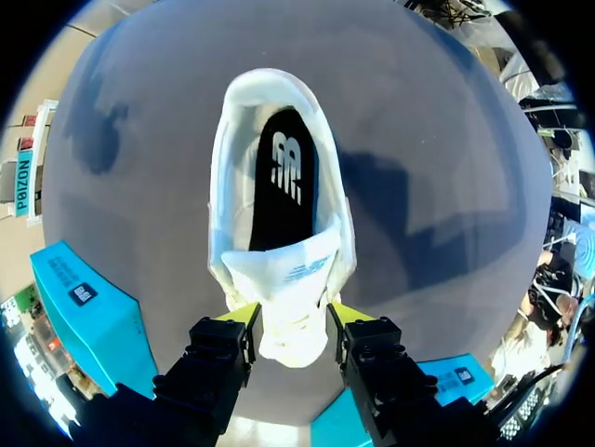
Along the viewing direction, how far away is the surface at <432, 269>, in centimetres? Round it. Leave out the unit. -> 22
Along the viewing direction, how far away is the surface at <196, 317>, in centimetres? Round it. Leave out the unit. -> 24
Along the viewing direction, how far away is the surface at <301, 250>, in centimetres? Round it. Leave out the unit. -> 10
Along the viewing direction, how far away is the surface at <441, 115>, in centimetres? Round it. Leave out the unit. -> 18
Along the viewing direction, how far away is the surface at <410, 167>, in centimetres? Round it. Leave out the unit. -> 20
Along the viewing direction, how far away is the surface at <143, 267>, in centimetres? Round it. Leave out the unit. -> 23
